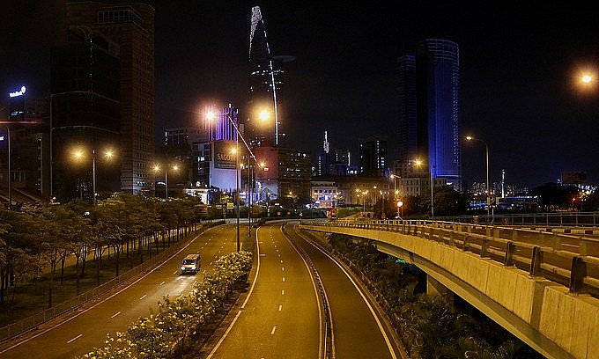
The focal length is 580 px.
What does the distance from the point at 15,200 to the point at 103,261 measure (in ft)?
53.6

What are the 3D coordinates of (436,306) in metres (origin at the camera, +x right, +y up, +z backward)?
(5.42, -5.04, -23.08)

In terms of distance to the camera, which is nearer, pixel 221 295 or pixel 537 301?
pixel 537 301

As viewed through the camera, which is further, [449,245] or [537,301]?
[449,245]

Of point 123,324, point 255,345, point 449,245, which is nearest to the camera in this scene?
point 449,245

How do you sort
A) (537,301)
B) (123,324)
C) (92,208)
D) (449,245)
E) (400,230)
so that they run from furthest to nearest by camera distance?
(92,208) → (400,230) → (123,324) → (449,245) → (537,301)

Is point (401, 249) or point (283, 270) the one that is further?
point (283, 270)

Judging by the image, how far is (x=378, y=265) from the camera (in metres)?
43.7

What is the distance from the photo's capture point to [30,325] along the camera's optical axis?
2830cm

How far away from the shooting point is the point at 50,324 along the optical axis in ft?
98.8

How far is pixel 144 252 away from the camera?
68.4 m

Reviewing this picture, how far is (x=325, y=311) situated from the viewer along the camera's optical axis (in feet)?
105

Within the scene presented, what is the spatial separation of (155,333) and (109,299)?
20.7 m

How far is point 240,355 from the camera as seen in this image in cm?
2234

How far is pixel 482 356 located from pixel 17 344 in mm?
20749

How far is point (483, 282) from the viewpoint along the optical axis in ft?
44.6

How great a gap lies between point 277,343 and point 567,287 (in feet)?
55.3

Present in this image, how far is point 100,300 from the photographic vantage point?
37.6 m

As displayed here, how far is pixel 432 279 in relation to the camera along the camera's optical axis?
2830cm

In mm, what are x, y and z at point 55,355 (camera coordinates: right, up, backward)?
(-9798, -7105, -23453)

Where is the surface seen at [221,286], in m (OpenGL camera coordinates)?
(-4.34, -5.95, -32.44)

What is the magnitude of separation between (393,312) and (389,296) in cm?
368

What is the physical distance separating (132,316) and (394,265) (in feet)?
60.9
